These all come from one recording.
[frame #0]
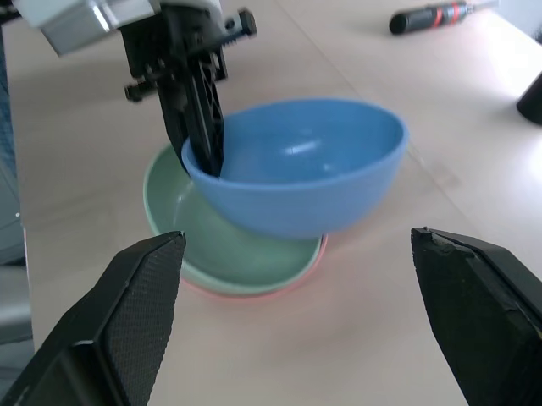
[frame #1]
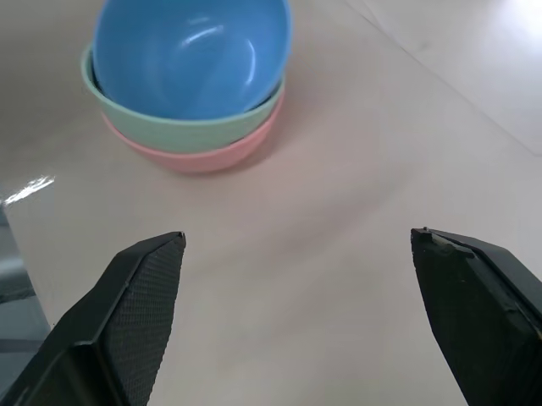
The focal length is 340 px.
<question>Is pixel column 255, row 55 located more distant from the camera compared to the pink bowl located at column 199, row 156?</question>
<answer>yes</answer>
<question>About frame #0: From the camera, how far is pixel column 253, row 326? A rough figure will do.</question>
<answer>The estimated depth of pixel column 253, row 326 from the camera is 10 inches.</answer>
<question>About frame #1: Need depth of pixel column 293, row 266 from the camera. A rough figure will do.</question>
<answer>From where the picture was taken, pixel column 293, row 266 is about 9 inches away.</answer>
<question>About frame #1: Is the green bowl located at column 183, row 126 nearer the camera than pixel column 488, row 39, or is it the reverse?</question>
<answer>The nearer to the camera, of the green bowl located at column 183, row 126 and pixel column 488, row 39, is the green bowl located at column 183, row 126.</answer>
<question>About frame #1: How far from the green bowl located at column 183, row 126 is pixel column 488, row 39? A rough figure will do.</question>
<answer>The real-world distance between pixel column 488, row 39 and the green bowl located at column 183, row 126 is approximately 14 inches.</answer>
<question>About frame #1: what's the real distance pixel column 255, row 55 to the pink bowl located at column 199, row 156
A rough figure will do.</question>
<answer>A string stretched from pixel column 255, row 55 to the pink bowl located at column 199, row 156 would measure 4 inches.</answer>
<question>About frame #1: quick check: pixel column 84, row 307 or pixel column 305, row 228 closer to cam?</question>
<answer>When pixel column 84, row 307 and pixel column 305, row 228 are compared by distance to the camera, the closer is pixel column 84, row 307.</answer>
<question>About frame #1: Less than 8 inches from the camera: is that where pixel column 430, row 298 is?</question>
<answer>yes</answer>
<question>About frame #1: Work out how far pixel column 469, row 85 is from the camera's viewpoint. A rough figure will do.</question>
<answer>The depth of pixel column 469, row 85 is 13 inches.</answer>
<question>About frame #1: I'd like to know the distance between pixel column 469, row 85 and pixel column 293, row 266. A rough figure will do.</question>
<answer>Pixel column 469, row 85 and pixel column 293, row 266 are 10 inches apart.</answer>
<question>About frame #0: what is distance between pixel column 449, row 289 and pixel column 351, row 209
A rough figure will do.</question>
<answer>Measured point to point, pixel column 449, row 289 and pixel column 351, row 209 are 4 inches apart.</answer>
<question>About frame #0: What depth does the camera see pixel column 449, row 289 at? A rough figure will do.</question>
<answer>The distance between the camera and pixel column 449, row 289 comes out to 3 inches.</answer>
